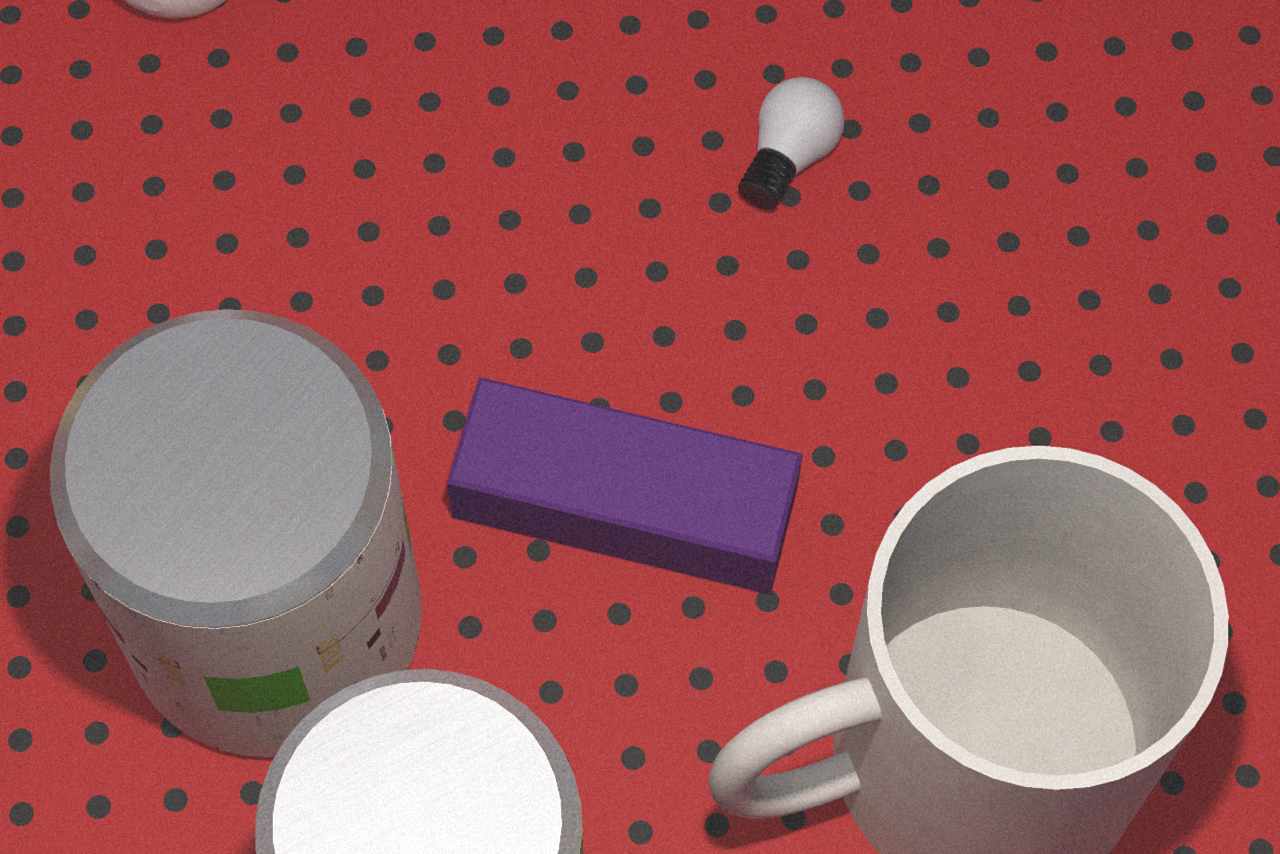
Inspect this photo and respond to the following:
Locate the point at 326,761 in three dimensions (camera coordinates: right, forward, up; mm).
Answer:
(-63, 576, -68)

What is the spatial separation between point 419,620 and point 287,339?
0.108 metres

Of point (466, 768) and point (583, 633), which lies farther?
point (583, 633)

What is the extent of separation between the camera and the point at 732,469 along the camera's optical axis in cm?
70.3

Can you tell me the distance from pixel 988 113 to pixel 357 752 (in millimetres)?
289

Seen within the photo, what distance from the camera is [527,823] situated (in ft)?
1.875

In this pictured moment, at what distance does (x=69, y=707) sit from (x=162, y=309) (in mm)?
110

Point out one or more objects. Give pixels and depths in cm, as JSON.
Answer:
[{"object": "bulb", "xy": [791, 137], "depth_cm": 74.7}, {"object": "block", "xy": [624, 485], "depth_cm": 70.2}]

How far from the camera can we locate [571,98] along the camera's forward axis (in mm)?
773

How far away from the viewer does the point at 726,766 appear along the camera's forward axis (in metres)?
0.626

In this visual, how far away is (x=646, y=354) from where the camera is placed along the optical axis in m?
0.744

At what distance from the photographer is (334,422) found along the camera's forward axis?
617 millimetres

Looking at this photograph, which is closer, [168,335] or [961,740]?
[168,335]

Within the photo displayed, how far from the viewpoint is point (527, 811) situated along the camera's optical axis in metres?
0.572

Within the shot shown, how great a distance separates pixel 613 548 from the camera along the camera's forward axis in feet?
2.348

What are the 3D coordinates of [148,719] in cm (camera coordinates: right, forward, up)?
(-12.2, 70.6, -7.2)

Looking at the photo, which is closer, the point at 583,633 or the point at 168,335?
the point at 168,335

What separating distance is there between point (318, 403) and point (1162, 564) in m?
0.191
